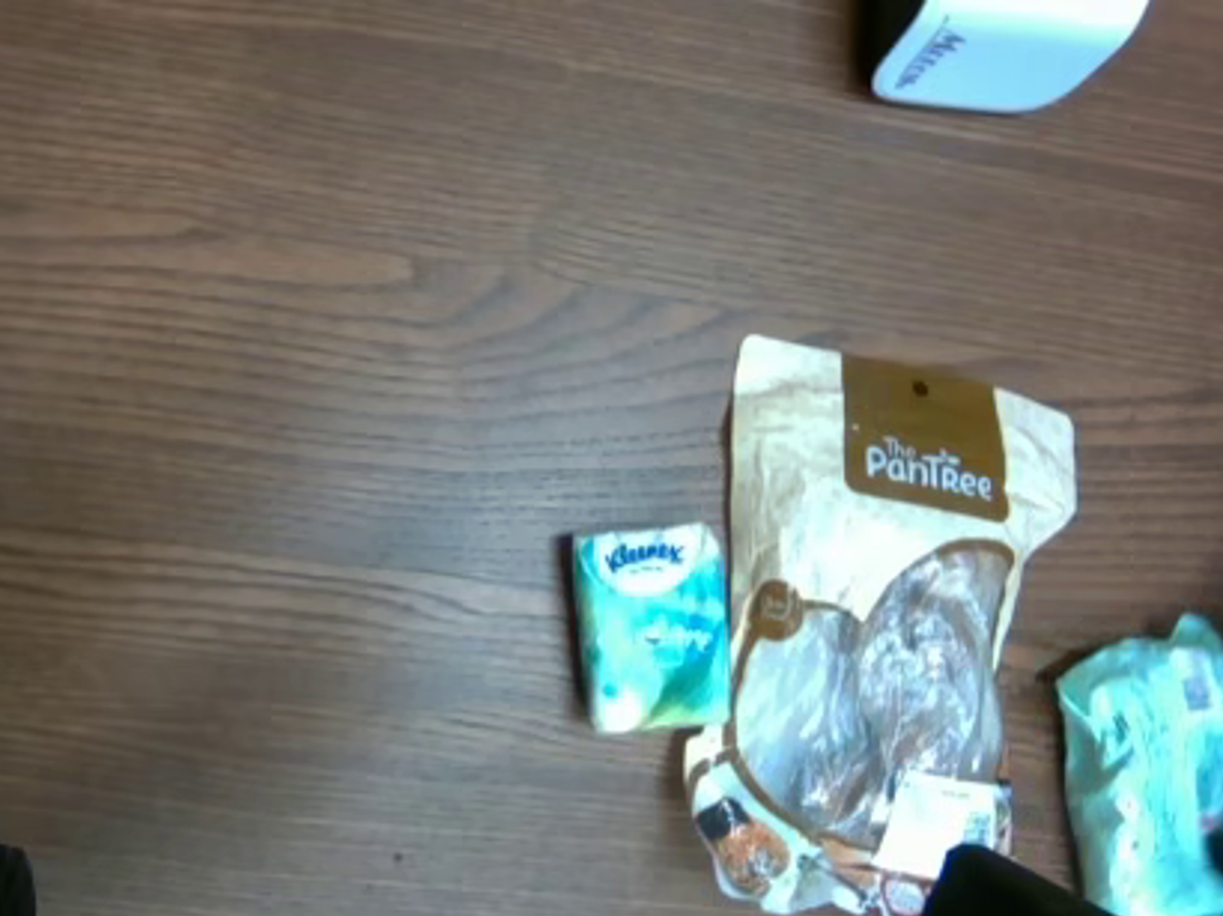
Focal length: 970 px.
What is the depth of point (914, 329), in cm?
41.4
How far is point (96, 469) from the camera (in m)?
0.364
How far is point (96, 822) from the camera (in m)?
0.361
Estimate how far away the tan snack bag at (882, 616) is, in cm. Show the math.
Physical size ≈ 22.1 cm
Opposite edges: (844, 909), (915, 367)
Size in pixels = √((915 − 844)² + (909 − 367)²) = 547 px
Distance from the camera = focal length × physical size / size in pixels = 970 × 22.1 / 547 = 39.2 cm
